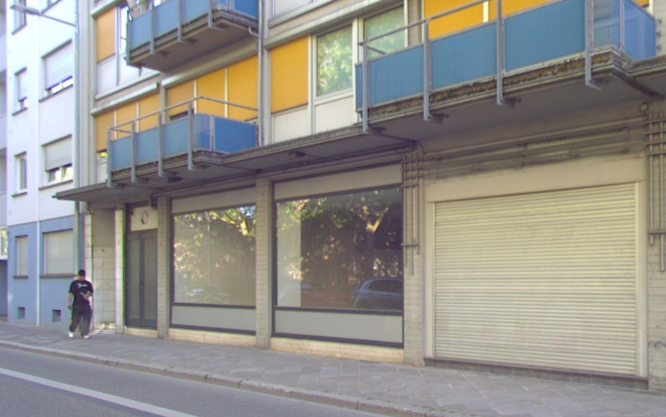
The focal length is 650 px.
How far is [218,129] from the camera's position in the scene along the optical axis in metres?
13.0

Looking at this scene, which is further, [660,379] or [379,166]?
[379,166]

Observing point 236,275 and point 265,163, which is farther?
point 236,275

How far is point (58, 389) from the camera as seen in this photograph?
32.3 ft

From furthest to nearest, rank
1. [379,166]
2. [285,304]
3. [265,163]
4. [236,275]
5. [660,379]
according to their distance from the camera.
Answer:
[236,275] > [285,304] > [265,163] > [379,166] > [660,379]

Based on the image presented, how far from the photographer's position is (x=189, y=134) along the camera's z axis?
12.8 m

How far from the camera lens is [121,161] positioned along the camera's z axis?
49.2 feet

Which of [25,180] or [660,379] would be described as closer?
[660,379]

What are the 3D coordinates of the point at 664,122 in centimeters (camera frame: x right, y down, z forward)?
(401, -102, 765)

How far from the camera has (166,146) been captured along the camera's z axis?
533 inches

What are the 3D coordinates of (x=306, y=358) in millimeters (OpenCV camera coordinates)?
(-484, 2673, 11862)

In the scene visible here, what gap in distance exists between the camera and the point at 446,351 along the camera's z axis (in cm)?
994

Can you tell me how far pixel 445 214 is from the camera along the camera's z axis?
1016cm

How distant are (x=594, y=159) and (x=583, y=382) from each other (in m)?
2.88

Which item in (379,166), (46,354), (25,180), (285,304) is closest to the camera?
(379,166)

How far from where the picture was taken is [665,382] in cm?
740

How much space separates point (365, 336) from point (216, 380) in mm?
2664

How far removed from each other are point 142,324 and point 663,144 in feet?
43.2

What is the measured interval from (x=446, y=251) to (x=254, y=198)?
518cm

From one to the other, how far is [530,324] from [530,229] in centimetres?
133

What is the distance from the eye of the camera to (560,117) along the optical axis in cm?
872

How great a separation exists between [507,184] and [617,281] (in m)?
2.12

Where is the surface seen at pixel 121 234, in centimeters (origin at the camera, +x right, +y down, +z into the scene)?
(-558, 70, 1788)
